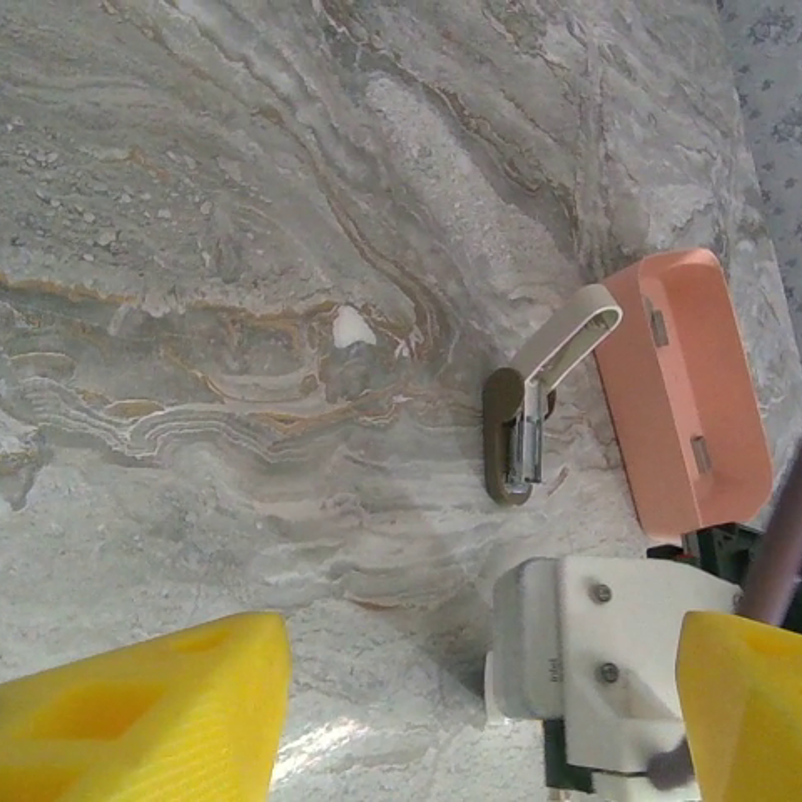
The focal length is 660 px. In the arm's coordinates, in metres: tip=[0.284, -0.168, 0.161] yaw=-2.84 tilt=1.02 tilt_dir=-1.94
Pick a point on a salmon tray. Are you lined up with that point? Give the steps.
Salmon tray: pixel (717, 418)
Going straight down, the gripper lands at: (127, 619)
Offset right in the image ≈ 0.386 m
Offset up in the image ≈ 0.133 m
Image right, in the arm's axes = (cos(yaw), sin(yaw)) = (cos(-2.84), sin(-2.84)) = (-0.955, -0.297)
Image up, in the arm's axes = (-sin(yaw), cos(yaw)) = (0.297, -0.955)
Move = offset right × image right + offset up × image up = 0.386 × (-0.955, -0.297) + 0.133 × (0.297, -0.955) = (-0.329, -0.242) m
New position = tip + move = (0.284, -0.168) + (-0.329, -0.242) = (-0.045, -0.410) m
Length of the move = √((-0.329)² + (-0.242)²) = 0.408 m
Lined up (within 0.02 m)? 0.408 ≥ 0.02, so no
